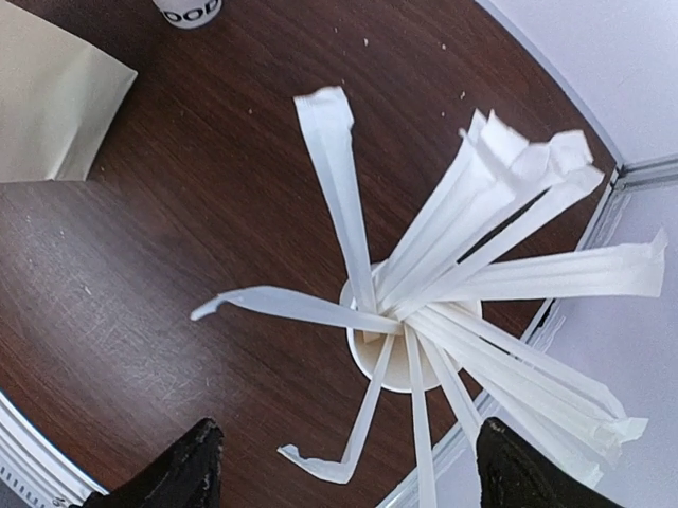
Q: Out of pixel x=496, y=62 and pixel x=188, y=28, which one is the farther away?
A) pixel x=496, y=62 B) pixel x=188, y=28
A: A) pixel x=496, y=62
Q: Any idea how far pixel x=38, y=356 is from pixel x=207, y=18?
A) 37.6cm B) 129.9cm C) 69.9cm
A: A) 37.6cm
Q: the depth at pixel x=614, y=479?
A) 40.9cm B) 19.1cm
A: B) 19.1cm
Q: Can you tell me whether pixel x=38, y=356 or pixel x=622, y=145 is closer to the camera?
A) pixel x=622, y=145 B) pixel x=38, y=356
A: B) pixel x=38, y=356
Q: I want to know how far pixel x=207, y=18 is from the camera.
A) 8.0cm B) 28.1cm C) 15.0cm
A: B) 28.1cm
